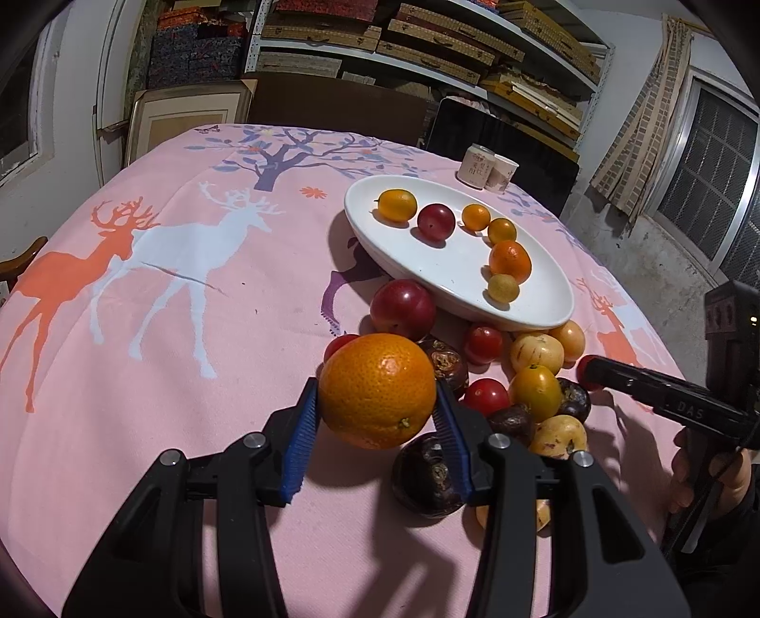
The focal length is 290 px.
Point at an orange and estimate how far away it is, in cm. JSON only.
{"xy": [375, 400], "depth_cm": 9.6}
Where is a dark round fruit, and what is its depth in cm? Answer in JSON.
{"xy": [513, 421], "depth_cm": 12.7}
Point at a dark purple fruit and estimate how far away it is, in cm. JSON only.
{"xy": [576, 402], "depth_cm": 16.8}
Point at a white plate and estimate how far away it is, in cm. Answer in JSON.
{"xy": [452, 271], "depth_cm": 26.0}
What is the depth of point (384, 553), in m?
0.10
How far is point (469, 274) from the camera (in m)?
0.27
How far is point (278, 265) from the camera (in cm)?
21.1
